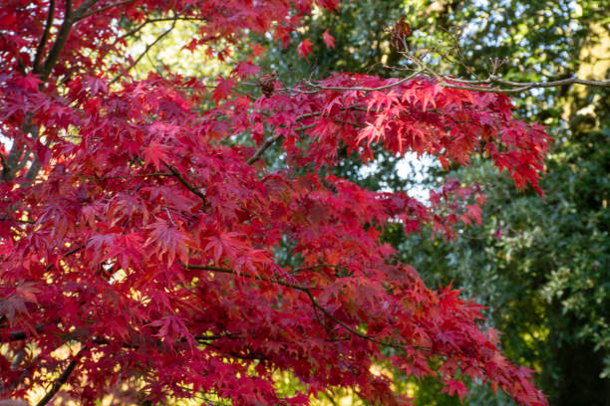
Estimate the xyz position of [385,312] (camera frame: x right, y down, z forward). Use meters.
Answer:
(0.36, 0.50, 2.62)

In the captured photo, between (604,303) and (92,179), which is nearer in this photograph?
(92,179)

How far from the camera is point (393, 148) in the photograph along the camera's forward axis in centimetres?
223

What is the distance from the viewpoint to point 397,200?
329cm

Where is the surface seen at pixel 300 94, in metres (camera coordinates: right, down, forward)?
(-0.02, -0.50, 2.63)

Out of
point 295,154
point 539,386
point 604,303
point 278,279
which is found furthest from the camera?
point 539,386

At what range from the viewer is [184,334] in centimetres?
210

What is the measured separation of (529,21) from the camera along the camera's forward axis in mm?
5859

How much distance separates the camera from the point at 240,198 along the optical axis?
85.0 inches

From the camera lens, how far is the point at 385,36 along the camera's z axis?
22.0ft

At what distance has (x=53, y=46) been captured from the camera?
10.1 ft

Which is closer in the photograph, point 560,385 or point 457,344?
point 457,344

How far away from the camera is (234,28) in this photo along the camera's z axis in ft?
12.1

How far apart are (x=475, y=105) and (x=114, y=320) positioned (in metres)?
1.67

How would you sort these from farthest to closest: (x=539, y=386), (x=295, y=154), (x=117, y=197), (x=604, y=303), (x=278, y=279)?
(x=539, y=386)
(x=604, y=303)
(x=295, y=154)
(x=278, y=279)
(x=117, y=197)

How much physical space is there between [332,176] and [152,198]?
52.8 inches

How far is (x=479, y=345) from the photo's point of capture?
8.34 ft

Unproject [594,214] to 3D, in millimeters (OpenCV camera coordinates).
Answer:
(2544, 101, 5078)

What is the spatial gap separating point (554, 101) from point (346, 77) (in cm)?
425

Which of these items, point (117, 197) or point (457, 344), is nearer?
point (117, 197)

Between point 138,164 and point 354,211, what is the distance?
1279 mm

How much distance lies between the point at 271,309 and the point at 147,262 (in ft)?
3.39

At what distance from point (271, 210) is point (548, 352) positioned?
4470 mm
